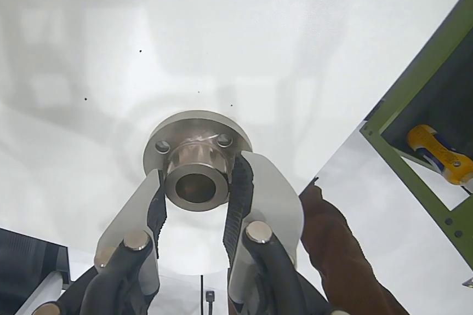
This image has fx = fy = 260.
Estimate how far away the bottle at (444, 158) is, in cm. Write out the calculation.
Physical span ≈ 6.0 cm
Edges: (435, 170), (453, 148)
Span in pixels = √((453 - 435)² + (170 - 148)²) = 28 px
Distance = focal length × physical span / span in pixels = 260 × 6.0 / 28 = 55.7 cm
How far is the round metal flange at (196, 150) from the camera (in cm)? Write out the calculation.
Physical span ≈ 4.6 cm
Edges: (172, 202), (215, 113)
Span in pixels = √((215 - 172)² + (202 - 113)²) = 99 px
Distance = focal length × physical span / span in pixels = 260 × 4.6 / 99 = 12.1 cm
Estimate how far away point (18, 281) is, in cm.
69.3
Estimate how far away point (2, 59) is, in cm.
11.4
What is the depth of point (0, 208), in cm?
17.9
